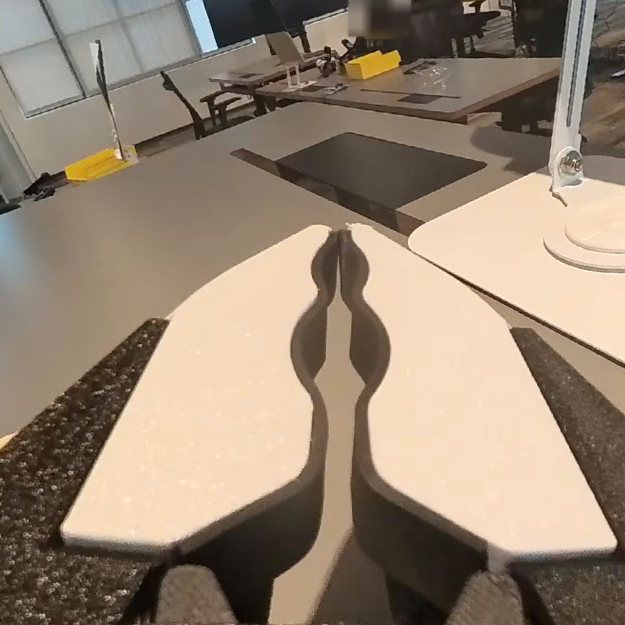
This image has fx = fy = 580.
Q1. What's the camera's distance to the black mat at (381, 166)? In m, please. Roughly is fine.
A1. 0.53 metres.

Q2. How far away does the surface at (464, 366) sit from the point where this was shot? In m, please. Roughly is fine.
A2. 0.08 metres.

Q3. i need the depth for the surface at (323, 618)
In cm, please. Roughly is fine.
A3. 19 centimetres.

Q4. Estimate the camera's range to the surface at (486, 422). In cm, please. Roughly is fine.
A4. 8 centimetres.

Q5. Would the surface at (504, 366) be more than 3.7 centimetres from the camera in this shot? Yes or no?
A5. Yes.

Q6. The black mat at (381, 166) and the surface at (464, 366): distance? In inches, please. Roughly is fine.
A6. 18 inches.

